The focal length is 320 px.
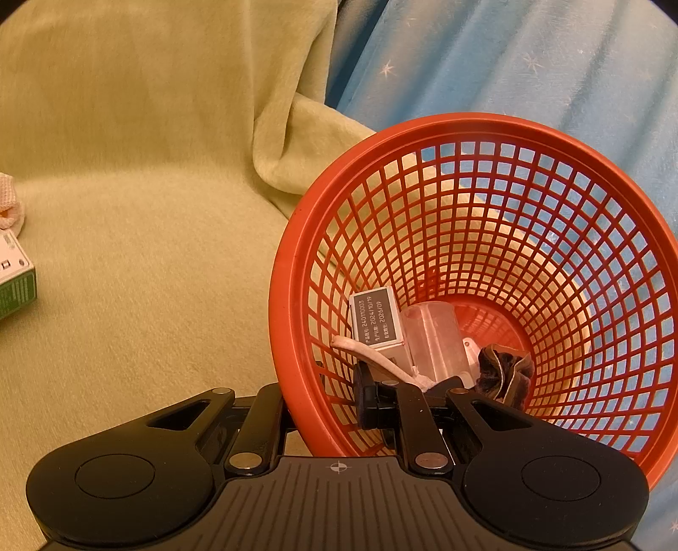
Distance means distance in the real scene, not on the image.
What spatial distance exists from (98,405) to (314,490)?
0.19 metres

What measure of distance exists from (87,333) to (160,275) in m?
0.10

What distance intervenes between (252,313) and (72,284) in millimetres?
180

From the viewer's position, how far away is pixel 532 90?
12.86 inches

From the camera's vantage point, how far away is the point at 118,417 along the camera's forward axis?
0.15 metres

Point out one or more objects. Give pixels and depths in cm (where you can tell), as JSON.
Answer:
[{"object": "clear plastic cup", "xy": [432, 339]}, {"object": "small white box", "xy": [377, 326]}, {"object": "dark scrunchie", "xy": [504, 372]}, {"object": "sock", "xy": [9, 199]}, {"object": "tilted red mesh basket", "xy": [551, 237]}, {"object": "blue star-patterned cloth", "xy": [508, 63], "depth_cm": 34.0}]

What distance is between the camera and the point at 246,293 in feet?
1.02

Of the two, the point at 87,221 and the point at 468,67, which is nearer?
the point at 87,221

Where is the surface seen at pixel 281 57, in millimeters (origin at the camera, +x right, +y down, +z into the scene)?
(-73, -295, 301)

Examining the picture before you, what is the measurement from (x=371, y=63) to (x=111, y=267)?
53.3 cm

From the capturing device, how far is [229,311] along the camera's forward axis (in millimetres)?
281

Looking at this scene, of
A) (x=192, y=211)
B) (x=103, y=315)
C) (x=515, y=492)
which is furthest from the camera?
(x=192, y=211)

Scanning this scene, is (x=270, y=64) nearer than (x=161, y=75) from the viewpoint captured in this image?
No

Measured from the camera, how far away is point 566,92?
0.948ft

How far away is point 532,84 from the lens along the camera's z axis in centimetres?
32.4

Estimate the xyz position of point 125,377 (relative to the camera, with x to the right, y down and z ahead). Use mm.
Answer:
(-153, 59, 178)

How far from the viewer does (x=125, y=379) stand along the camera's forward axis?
178mm

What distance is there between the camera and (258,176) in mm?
422
